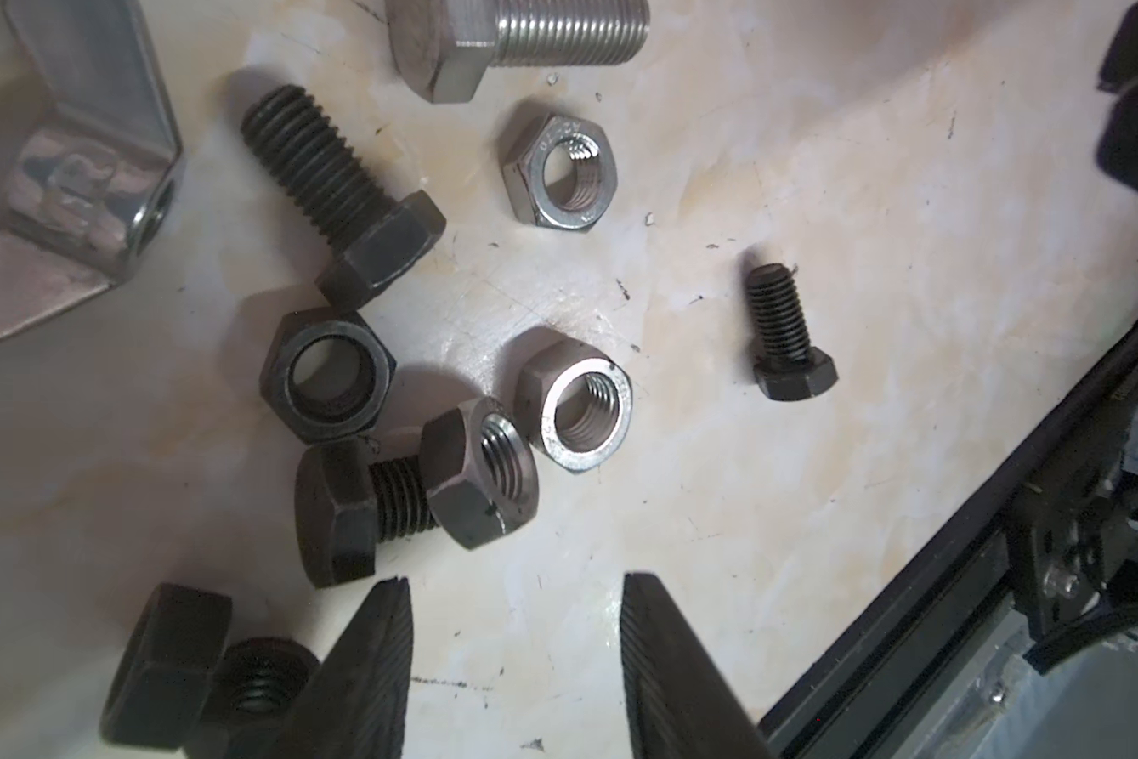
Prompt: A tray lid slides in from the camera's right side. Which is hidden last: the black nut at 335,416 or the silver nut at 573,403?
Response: the black nut

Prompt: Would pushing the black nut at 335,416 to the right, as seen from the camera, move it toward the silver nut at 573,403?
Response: yes

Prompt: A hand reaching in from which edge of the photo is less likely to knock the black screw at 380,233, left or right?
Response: right

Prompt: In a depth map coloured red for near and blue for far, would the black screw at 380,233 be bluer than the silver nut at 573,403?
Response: no

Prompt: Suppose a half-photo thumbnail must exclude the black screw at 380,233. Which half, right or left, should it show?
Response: right

